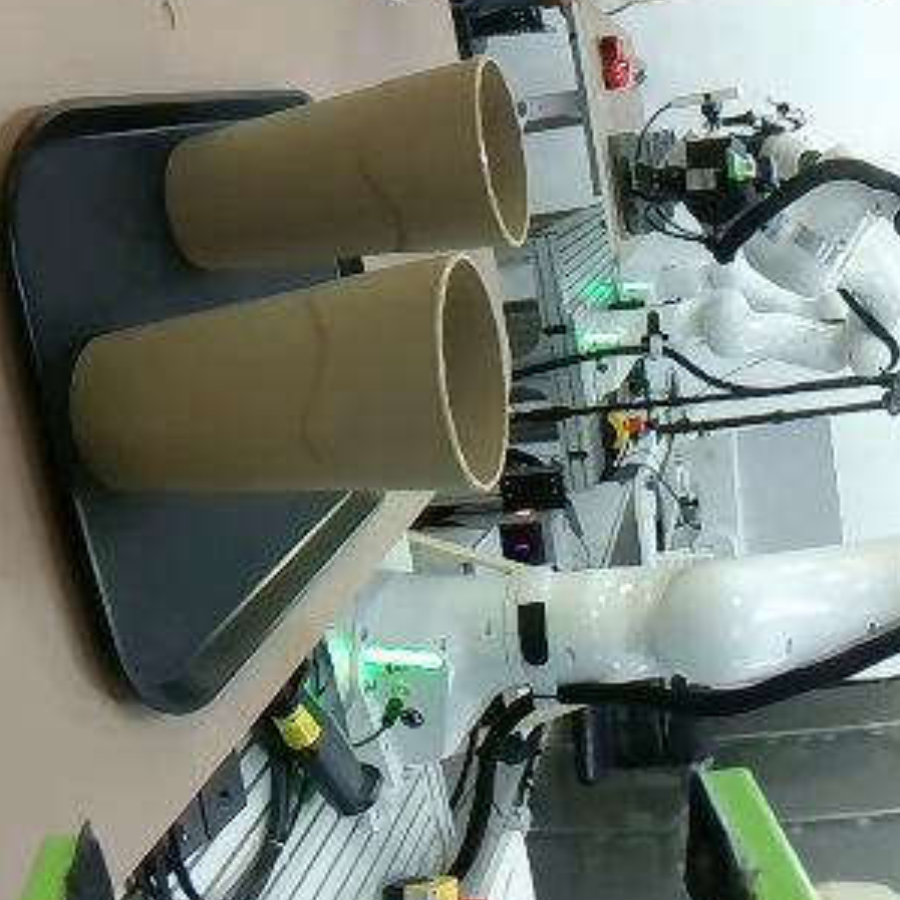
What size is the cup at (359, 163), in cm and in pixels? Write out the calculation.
True span ≈ 16.8 cm
Edge pixels: (167, 180), (521, 149)
Span in pixels = √((521 - 167)² + (180 - 149)²) = 355 px
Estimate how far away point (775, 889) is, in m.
0.112
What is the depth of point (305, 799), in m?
0.870
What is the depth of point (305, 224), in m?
0.485
